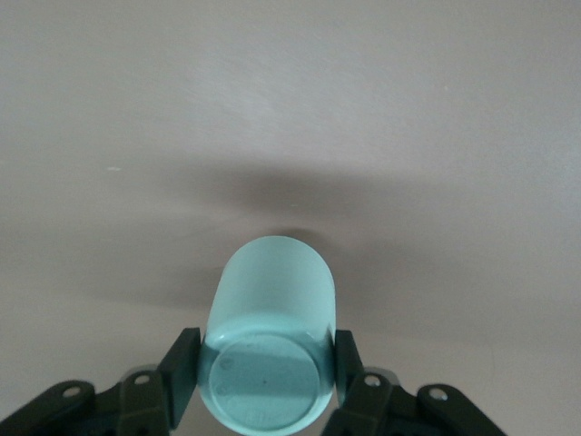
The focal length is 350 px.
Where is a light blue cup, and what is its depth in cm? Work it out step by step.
Pixel: (265, 368)
Edges: (206, 334), (333, 338)
Apparent size = √((333 − 206)² + (338 − 334)²) = 127 px
Physical size ≈ 5.2 cm
Depth = focal length × physical size ÷ apparent size = 350 × 5.2 ÷ 127 = 14.3 cm
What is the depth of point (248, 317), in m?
0.14
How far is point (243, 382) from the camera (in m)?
0.14
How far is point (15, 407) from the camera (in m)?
0.31
